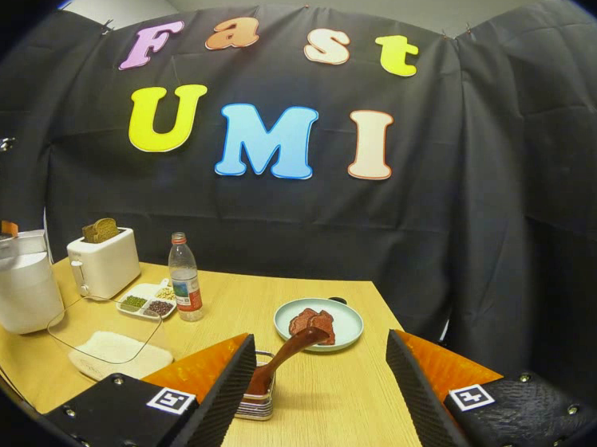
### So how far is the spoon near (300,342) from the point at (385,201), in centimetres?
They're about 73.4cm apart.

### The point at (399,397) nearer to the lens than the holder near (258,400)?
No.

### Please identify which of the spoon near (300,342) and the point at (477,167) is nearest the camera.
The spoon near (300,342) is closest.

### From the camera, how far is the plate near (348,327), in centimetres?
Looks like 51.0cm.

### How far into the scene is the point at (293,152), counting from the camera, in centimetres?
The depth is 87.0cm.

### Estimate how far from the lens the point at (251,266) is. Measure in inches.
Its depth is about 36.7in.

